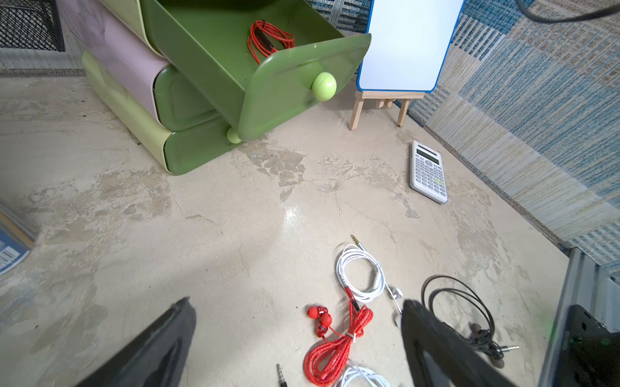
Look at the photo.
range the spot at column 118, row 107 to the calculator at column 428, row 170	0.569 m.
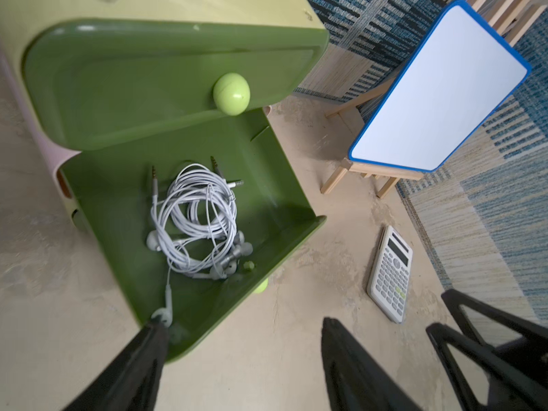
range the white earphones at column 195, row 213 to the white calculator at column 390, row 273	0.396 m.
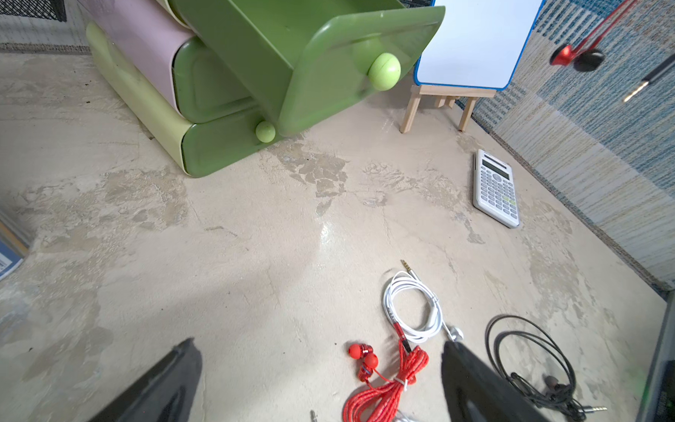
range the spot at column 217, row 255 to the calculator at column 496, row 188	0.477 m.
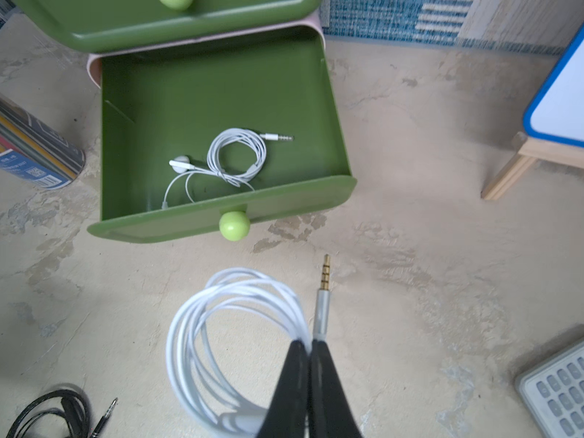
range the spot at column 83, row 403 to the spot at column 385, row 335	0.309 m.
